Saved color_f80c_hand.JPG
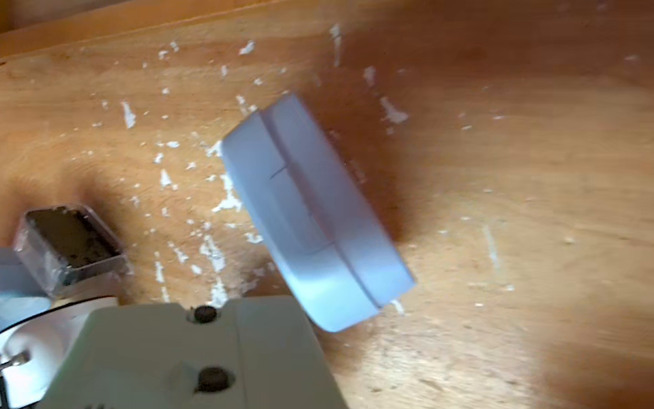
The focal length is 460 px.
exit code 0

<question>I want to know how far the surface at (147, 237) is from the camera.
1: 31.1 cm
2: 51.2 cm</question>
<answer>1</answer>
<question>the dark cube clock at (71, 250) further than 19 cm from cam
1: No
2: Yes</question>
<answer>2</answer>
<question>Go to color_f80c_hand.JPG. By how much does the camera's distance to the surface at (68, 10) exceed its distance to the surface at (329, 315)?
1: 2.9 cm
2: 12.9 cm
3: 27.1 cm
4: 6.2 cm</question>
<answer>2</answer>
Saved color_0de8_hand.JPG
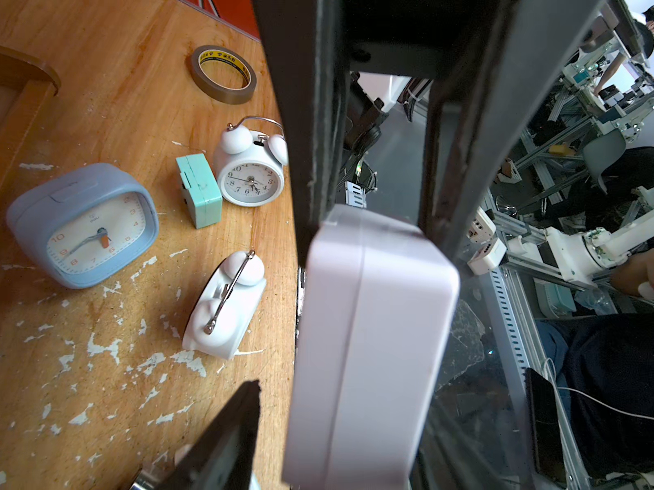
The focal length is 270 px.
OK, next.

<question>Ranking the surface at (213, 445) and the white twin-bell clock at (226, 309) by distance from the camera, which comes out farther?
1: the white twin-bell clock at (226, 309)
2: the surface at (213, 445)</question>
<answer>1</answer>
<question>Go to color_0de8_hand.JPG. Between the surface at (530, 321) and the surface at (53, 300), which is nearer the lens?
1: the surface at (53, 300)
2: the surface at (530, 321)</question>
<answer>1</answer>
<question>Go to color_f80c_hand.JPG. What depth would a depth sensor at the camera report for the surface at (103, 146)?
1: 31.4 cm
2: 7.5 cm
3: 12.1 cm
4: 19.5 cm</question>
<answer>1</answer>
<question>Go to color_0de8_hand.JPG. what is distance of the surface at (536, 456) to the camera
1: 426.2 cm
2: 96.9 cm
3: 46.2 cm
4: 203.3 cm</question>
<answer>3</answer>
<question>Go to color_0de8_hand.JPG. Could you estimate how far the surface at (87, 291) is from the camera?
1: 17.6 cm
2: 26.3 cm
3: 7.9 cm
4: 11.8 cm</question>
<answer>2</answer>
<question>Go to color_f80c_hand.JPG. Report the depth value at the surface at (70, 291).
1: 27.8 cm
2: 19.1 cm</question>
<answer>1</answer>
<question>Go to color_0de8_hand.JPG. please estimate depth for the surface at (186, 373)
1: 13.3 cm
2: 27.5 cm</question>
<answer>2</answer>
